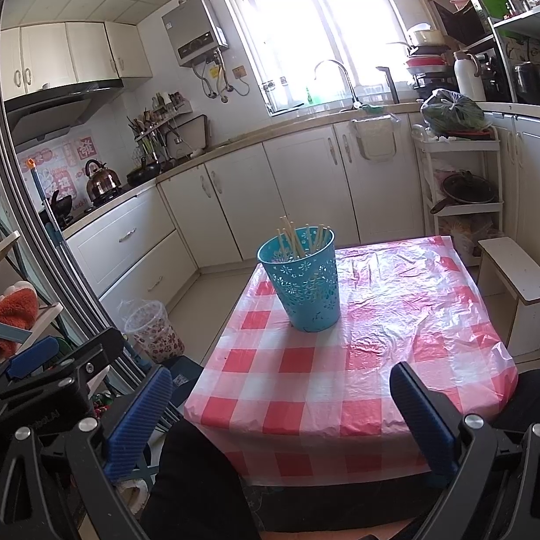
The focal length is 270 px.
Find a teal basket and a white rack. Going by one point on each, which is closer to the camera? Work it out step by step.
Teal basket: pixel (304, 284), depth ~ 43.0 cm
White rack: pixel (445, 146), depth ~ 78.5 cm
Compare the depths: 43.0 < 78.5
Answer: teal basket
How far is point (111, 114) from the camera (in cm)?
155.2
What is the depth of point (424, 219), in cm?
124.5
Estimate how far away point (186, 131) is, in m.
1.68
